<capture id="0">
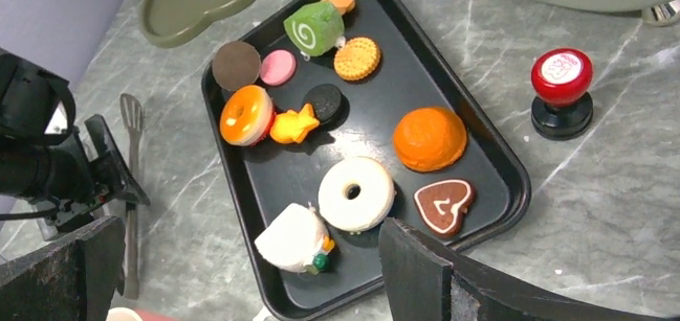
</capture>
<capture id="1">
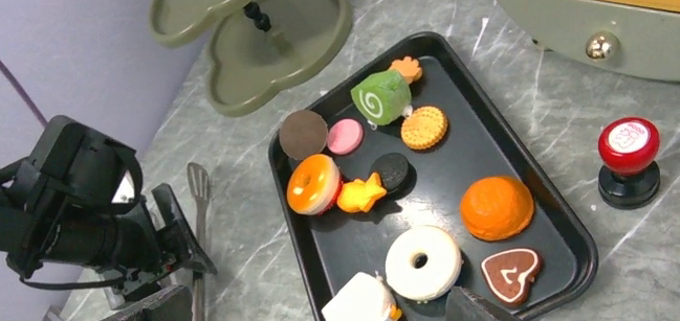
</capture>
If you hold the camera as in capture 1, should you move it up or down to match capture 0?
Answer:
Down.
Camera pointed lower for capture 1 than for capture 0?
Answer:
No.
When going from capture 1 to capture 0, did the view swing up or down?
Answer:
Down.
